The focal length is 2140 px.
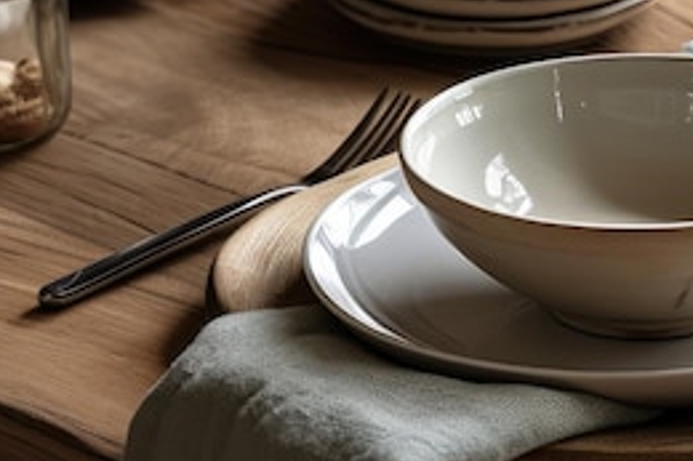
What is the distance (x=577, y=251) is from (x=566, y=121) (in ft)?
0.52

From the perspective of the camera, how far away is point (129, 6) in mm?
1369

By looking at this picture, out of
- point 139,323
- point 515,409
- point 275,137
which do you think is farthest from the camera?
point 275,137

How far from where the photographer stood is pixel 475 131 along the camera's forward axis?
3.16ft

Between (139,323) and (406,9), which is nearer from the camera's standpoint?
(139,323)

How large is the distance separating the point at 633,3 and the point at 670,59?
31 centimetres

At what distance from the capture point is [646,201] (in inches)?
37.9

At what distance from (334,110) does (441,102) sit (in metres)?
0.25

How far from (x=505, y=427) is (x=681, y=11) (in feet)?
1.91

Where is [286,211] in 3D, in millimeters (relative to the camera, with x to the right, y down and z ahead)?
(-28, -9, 1028)

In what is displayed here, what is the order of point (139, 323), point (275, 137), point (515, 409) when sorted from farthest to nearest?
point (275, 137) > point (139, 323) > point (515, 409)

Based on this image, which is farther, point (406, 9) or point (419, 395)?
point (406, 9)

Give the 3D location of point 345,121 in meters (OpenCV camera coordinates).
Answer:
(0.00, -0.06, 1.18)

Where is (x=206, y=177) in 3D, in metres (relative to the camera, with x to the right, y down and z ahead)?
(-0.07, -0.03, 1.12)

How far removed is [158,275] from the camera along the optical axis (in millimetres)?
1018

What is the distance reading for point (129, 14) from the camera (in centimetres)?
136

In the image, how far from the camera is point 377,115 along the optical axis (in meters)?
1.15

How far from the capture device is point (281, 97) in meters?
1.22

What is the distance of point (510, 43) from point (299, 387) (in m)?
0.47

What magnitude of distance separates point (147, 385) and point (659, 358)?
0.22 metres

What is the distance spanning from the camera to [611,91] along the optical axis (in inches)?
38.6

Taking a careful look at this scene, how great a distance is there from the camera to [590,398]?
828 millimetres
